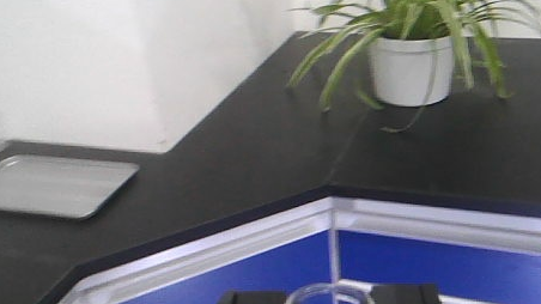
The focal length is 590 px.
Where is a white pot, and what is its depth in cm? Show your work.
Location: (412, 71)
Endpoints: (373, 72), (452, 71)
Size in pixels = sqrt((452 - 373)**2 + (72 - 71)**2) = 79 px
True size ~ 14.2 cm
Depth = focal length * true size / size in pixels = 590 * 14.2 / 79 = 106.1 cm
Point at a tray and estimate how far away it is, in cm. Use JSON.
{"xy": [68, 188], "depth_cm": 87.5}
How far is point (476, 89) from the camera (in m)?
1.130
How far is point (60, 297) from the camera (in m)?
0.716
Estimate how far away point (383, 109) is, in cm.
107.5
